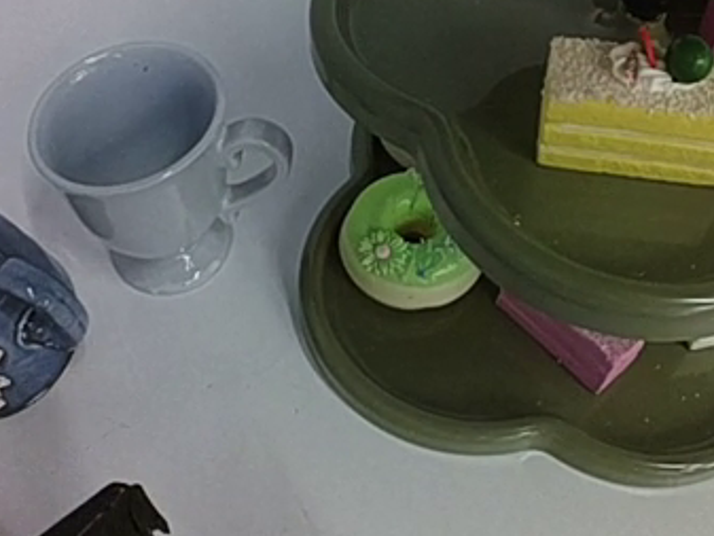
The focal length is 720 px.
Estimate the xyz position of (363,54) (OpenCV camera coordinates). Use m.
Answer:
(0.001, -0.074, 0.245)

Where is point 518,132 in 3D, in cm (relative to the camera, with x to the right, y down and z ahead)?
(5.2, -4.4, 22.6)

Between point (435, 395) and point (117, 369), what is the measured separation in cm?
14.7

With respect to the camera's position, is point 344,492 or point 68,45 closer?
point 344,492

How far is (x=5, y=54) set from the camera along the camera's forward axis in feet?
1.462

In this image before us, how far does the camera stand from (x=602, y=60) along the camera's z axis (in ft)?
0.642

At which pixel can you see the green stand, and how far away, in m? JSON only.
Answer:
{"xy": [467, 28], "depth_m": 0.254}

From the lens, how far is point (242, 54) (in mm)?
438

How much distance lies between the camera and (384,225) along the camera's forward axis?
330 millimetres

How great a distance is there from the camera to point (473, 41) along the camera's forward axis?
250 mm

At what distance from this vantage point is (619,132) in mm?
200

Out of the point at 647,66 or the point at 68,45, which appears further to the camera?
the point at 68,45

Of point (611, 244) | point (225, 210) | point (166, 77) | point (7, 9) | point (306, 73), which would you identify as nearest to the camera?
point (611, 244)

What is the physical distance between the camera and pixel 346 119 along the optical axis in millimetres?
407

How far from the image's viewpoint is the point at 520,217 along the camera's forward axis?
8.11 inches

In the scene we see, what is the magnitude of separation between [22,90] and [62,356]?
7.96 inches

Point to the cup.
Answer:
(149, 166)

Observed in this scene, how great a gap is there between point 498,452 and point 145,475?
15.3 centimetres

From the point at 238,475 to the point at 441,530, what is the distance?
0.288 ft
